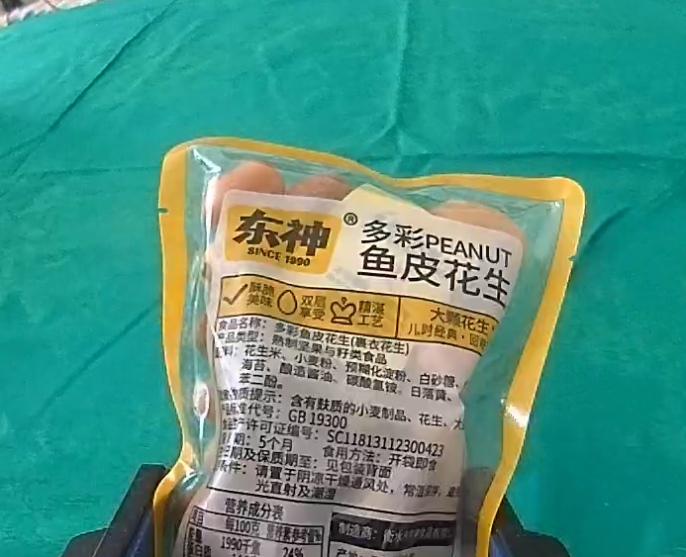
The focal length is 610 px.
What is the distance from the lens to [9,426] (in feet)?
0.669

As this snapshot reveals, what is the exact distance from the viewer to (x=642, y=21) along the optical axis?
41.2cm

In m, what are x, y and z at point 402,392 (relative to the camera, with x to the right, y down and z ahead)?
(0.010, 0.019, 0.102)

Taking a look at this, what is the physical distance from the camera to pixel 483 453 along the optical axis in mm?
101

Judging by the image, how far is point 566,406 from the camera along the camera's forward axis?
187 millimetres

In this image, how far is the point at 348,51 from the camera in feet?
1.305

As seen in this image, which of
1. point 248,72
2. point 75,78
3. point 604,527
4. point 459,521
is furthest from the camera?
point 75,78

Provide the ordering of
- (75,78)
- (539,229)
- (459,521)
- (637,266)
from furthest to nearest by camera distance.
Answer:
(75,78) > (637,266) > (539,229) > (459,521)

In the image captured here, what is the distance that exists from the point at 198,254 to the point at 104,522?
0.364ft

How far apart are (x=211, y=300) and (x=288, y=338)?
1.7 centimetres

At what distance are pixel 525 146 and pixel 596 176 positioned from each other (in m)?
0.040

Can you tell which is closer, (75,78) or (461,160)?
(461,160)

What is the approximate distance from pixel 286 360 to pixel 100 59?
1.501ft

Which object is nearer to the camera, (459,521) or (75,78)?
(459,521)

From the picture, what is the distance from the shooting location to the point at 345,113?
1.100 ft

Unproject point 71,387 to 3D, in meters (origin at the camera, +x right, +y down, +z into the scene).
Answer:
(-0.104, 0.041, 0.215)

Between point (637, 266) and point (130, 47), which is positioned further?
point (130, 47)

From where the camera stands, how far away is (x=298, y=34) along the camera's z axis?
1.426 feet

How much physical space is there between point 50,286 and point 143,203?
6.5 centimetres

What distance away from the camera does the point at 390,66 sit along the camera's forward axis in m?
0.375

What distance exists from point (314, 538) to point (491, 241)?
0.063m

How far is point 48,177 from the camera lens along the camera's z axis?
1.090 feet

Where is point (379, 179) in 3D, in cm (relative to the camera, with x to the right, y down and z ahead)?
(0.8, -2.0, 12.5)
